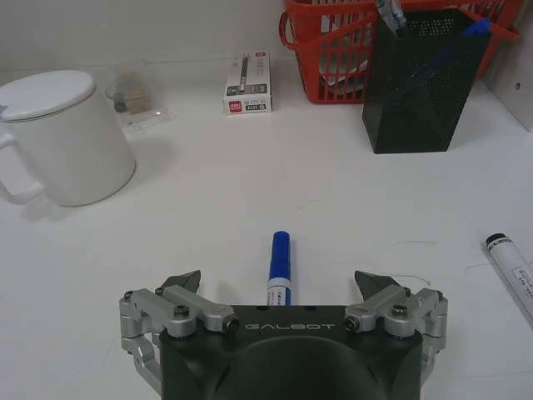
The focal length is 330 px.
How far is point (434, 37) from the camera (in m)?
0.245
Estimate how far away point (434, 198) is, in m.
0.276
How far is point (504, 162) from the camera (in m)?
0.303
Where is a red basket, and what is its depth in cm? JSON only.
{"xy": [333, 37], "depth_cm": 32.2}
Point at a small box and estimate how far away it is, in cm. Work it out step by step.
Position in the image: (248, 83)
Endpoints: (225, 84), (270, 82)
Apparent size = sqrt((270 - 225)^2 + (84 - 82)^2) = 45 px
True size ≈ 5.6 cm
Distance from the camera = focal length * true size / apparent size = 330 * 5.6 / 45 = 41.1 cm
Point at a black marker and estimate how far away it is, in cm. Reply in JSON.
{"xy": [512, 268], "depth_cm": 21.1}
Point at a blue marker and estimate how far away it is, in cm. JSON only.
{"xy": [281, 261], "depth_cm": 22.4}
